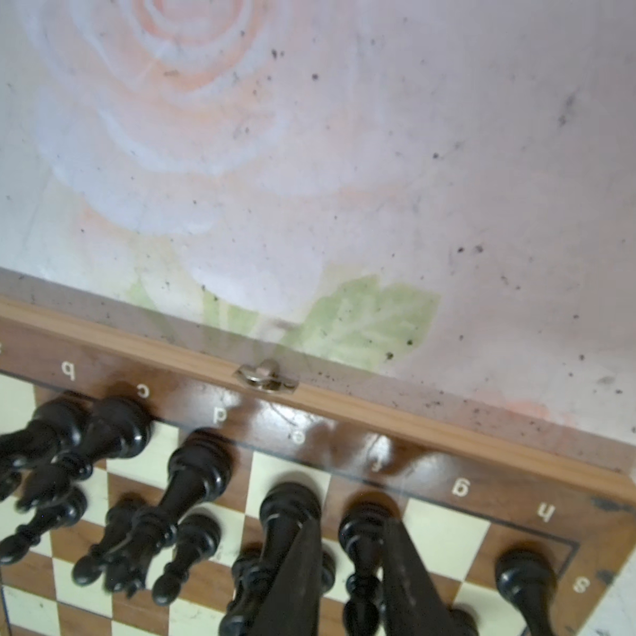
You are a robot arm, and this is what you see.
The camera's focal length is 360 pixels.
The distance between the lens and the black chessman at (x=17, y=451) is 9.9 centimetres.
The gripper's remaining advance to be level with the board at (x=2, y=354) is 4.0 centimetres.
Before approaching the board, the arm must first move 11.1 centimetres to the left and 3.1 centimetres up.
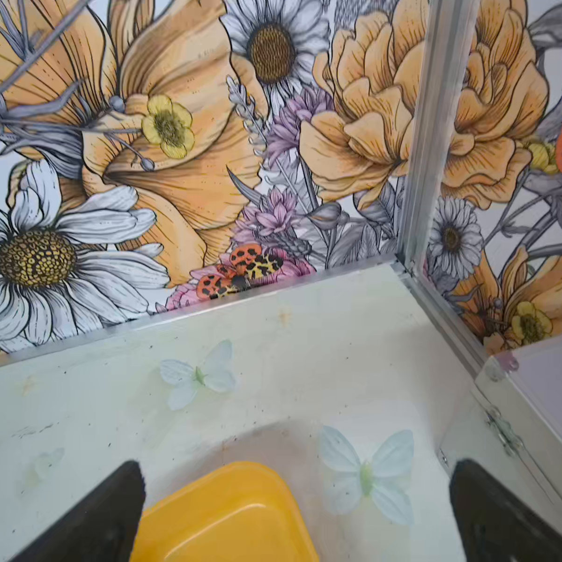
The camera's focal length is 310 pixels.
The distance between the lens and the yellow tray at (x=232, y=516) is 30.5 centimetres.
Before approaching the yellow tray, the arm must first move 6.0 centimetres to the left and 22.7 centimetres down.
